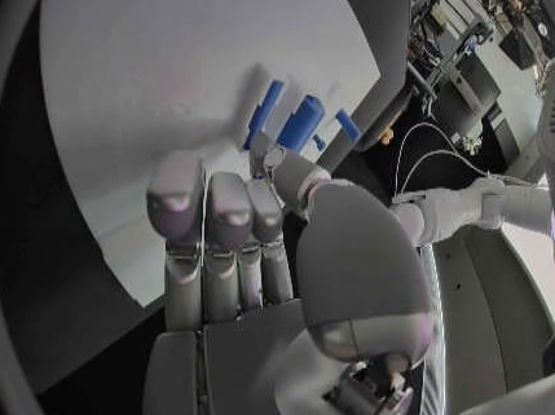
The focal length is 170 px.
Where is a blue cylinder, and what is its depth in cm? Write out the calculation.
Location: (299, 123)
Opposite edges: (289, 116), (313, 132)
Size in pixels = sqrt((313 - 289)^2 + (132 - 116)^2) = 29 px
Real size ≈ 2.3 cm
Distance = focal length * real size / size in pixels = 170 * 2.3 / 29 = 13.5 cm
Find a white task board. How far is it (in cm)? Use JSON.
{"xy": [167, 35], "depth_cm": 4.9}
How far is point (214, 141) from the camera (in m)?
0.12
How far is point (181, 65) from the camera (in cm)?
6.3
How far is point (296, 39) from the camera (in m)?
0.10
